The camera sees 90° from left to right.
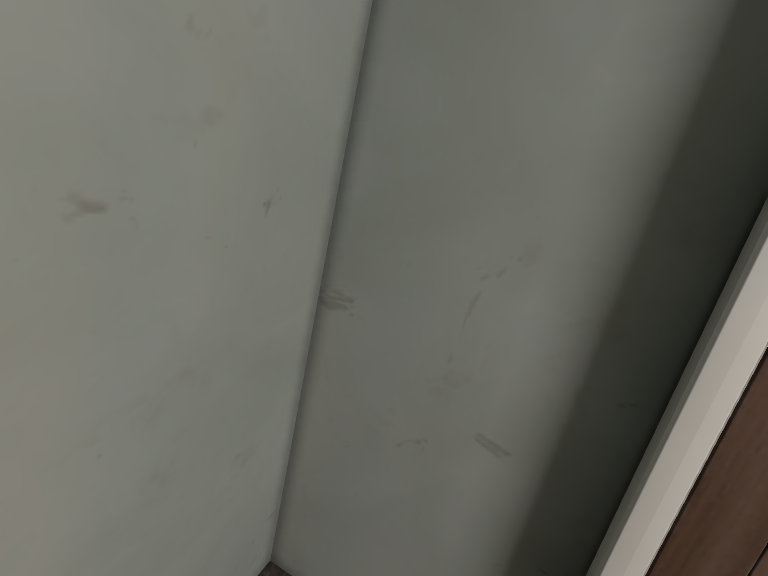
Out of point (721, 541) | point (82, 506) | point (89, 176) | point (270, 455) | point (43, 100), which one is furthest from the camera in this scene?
point (270, 455)

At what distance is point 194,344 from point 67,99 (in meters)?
0.341

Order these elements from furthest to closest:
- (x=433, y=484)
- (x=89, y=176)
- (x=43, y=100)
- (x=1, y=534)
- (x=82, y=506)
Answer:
(x=433, y=484) > (x=82, y=506) > (x=1, y=534) > (x=89, y=176) > (x=43, y=100)

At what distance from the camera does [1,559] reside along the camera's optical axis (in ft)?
1.360

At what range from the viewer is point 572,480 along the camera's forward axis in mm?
702

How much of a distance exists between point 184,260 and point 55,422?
22.7 centimetres

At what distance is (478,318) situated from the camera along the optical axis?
0.724 m

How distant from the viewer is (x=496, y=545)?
0.784 m

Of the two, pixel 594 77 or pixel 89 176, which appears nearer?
pixel 89 176

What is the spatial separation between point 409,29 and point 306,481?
1.028 metres

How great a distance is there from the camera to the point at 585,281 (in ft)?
2.102

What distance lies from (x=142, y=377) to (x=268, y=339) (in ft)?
0.830

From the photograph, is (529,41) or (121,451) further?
(529,41)

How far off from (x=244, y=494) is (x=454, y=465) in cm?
46.2

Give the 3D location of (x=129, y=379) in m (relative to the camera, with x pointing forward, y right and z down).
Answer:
(0.489, -0.326, 0.117)

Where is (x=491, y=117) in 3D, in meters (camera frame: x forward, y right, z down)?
(0.659, 0.186, -0.294)

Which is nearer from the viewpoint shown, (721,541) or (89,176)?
(89,176)

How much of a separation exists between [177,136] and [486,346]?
594 mm

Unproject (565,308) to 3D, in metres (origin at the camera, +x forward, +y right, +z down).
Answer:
(0.660, 0.314, 0.035)

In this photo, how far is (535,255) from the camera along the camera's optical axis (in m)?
0.666

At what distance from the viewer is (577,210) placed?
62.9 cm

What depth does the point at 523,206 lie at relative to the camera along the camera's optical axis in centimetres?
66.1

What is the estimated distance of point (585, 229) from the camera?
0.628 meters
